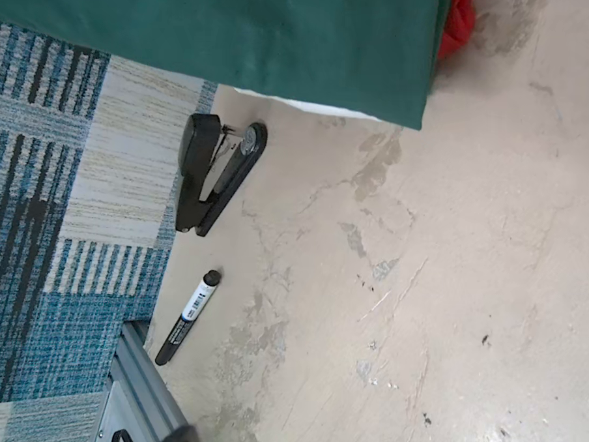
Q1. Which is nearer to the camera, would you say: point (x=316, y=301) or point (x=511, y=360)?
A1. It's point (x=511, y=360).

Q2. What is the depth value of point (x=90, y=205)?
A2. Estimated at 26 inches.

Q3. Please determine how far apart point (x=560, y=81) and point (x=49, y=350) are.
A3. Roughly 27 inches in a straight line.

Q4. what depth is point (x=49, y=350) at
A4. It's about 27 inches away.

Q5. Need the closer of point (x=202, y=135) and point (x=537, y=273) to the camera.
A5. Point (x=537, y=273) is the nearer one.

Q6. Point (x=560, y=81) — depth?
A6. About 9 inches from the camera.

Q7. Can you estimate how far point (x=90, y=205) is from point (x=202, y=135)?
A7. Around 10 inches.

